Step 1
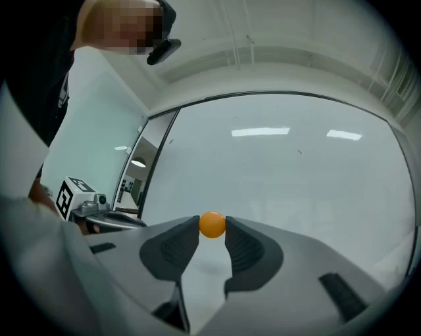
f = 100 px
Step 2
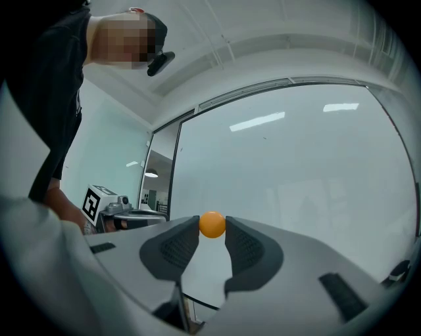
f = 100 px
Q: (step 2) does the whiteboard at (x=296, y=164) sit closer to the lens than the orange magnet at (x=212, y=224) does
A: No.
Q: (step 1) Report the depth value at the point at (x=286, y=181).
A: Looks like 17.4 cm.
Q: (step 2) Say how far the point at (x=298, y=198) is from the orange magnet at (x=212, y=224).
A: It's about 26.3 cm.
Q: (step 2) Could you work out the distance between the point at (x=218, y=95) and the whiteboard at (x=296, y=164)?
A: Roughly 122.4 cm in a straight line.
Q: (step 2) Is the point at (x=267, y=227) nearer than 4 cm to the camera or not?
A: No.
